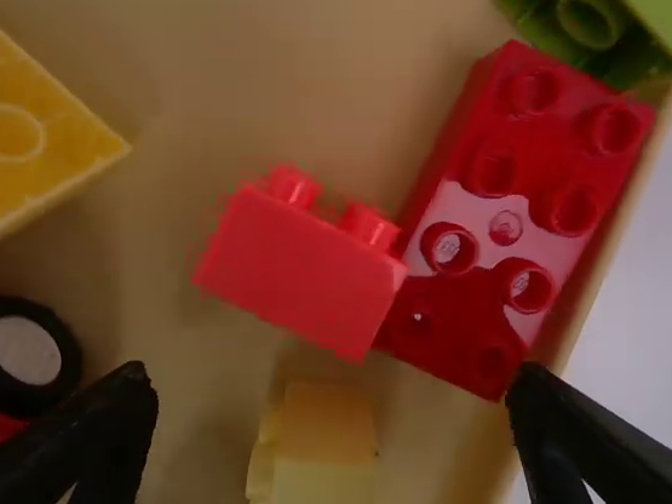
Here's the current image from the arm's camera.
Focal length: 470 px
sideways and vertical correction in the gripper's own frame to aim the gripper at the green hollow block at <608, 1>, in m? The gripper should go 0.052 m right and 0.070 m up.
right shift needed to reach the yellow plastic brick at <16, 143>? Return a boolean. false
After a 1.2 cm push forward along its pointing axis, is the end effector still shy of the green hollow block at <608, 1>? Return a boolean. true
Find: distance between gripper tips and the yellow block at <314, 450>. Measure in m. 0.012 m away.
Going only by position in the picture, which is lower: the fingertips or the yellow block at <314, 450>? The yellow block at <314, 450> is lower in the picture.
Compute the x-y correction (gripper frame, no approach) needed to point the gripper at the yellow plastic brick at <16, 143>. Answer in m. It's 0.058 m left and 0.047 m up.
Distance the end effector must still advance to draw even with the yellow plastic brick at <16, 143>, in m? 0.014 m.
